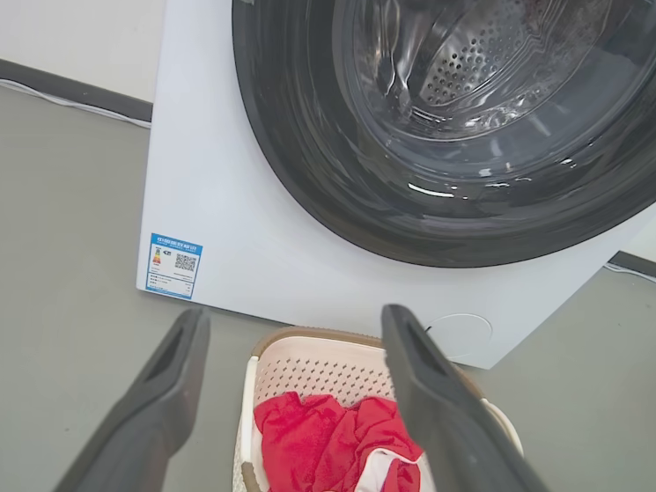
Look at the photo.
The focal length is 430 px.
From this vantage point, how far off is point (320, 378)? Report lengths in centimeters. Return JSON.
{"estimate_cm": 57.9}

Next: point (81, 132) or the laundry basket at (312, 365), which is closer to the camera? Return JSON.
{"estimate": "laundry basket at (312, 365)"}

Estimate the distance that separates point (76, 398) and the laundry basket at (312, 365). Report lengths in centimeters. Return JSON.
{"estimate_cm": 28.7}

how far between point (81, 132) and point (290, 189)
Report lengths in centimeters. Return JSON.
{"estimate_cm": 61.6}

Camera-to-point (381, 473) range? Report lengths in centimeters. Return JSON.
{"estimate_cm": 48.6}

Checking: how far is point (290, 189) from my camera right now? Report lengths in centimeters. Return JSON.
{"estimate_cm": 49.8}

